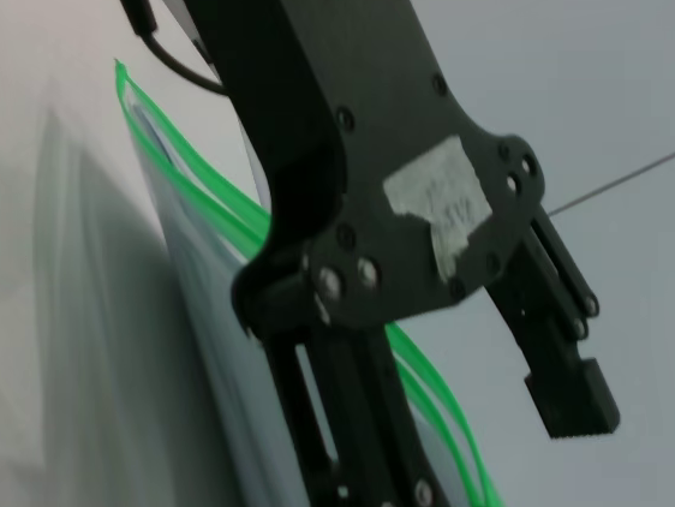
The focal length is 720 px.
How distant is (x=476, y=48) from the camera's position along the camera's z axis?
0.64m

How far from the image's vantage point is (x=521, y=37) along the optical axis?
0.63 m

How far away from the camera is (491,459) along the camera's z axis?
0.47 meters

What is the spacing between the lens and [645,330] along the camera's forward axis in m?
0.47

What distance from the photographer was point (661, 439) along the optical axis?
442 mm

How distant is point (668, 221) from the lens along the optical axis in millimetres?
504

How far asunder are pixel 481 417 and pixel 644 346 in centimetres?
11.4

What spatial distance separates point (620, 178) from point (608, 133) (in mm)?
42

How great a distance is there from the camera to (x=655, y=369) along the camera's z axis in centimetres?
46.2

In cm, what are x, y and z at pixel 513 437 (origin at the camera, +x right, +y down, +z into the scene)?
(11.5, 12.0, 47.6)

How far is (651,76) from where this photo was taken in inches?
22.15

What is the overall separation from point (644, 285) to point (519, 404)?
0.12 m

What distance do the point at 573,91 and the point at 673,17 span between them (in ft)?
0.32

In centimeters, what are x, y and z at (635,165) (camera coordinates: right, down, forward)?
(21.7, -6.4, 53.2)
